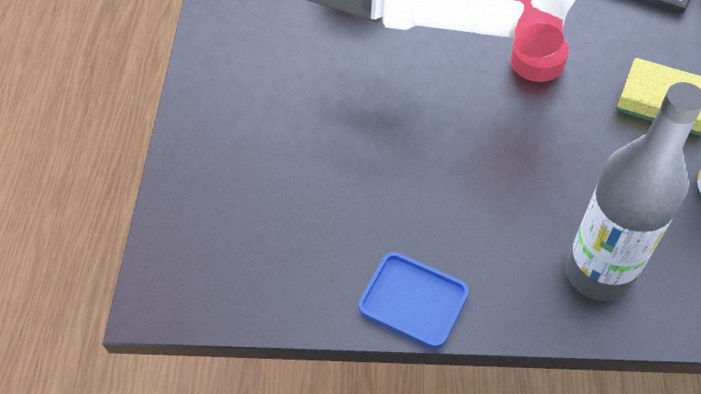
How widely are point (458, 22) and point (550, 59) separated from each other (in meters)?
0.162

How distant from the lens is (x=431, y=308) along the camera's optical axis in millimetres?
863

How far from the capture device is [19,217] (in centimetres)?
206.4

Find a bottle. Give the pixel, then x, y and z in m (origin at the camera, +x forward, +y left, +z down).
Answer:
(635, 200), at (0.707, -0.256, 0.003)

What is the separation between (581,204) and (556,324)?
0.161m

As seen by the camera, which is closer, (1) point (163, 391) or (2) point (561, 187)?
(2) point (561, 187)

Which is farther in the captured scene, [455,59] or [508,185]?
[455,59]

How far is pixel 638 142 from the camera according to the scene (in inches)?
27.43

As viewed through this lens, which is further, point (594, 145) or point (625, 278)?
point (594, 145)

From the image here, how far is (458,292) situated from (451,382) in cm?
96.6

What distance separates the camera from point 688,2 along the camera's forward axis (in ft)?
3.607

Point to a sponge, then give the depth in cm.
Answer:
[653, 88], 98.6 cm

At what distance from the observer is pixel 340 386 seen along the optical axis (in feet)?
5.848

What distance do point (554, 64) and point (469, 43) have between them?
5.03 inches

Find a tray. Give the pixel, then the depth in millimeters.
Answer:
(413,300), 869 millimeters

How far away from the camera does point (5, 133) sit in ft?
7.287

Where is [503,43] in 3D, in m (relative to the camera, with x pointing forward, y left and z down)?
(1.079, -0.211, -0.212)

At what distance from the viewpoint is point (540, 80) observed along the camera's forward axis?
3.385ft

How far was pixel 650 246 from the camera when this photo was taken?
0.770 meters

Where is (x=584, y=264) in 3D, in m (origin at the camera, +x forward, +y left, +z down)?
(0.830, -0.247, 0.071)
